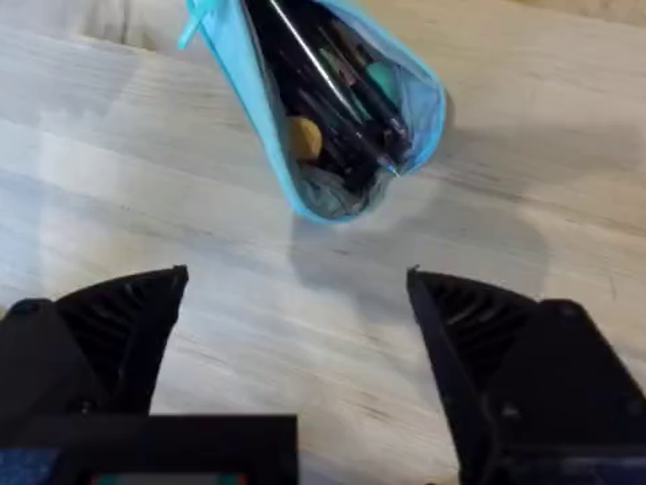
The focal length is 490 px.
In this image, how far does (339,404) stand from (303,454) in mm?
60

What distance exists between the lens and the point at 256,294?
427 millimetres

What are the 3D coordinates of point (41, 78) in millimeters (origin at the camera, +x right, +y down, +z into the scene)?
(-254, -148, 426)

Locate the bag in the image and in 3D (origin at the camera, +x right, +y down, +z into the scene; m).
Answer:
(325,109), at (0.001, -0.097, 0.360)

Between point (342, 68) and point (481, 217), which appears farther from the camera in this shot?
point (481, 217)

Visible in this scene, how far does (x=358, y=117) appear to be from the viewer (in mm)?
359

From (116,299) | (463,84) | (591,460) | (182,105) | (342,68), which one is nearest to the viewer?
(591,460)

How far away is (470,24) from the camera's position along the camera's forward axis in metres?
0.368

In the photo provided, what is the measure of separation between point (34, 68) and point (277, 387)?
361mm

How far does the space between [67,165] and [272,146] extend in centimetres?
23.3

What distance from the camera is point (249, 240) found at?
42.0cm

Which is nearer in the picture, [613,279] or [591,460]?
[591,460]

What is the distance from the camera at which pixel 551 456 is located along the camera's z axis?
10.3cm

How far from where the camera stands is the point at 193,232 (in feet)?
1.400

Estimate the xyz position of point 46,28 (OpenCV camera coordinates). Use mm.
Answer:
(-245, -190, 418)

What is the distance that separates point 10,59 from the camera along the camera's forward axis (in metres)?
0.428

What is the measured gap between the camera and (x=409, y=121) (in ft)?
1.097

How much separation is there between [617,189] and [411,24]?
19.3 centimetres
